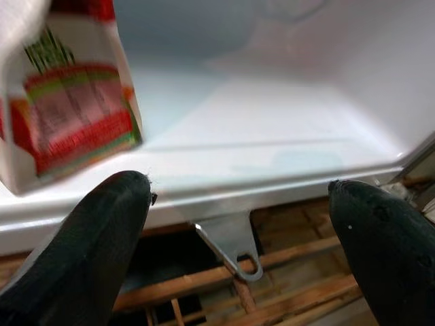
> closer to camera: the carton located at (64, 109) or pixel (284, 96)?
carton located at (64, 109)
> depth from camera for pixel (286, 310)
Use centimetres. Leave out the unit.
15.2
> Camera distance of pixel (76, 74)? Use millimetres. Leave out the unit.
112
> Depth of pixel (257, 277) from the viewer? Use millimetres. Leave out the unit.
151
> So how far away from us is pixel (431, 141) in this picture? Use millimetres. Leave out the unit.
224
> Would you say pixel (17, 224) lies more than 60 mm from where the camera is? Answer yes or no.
Yes.
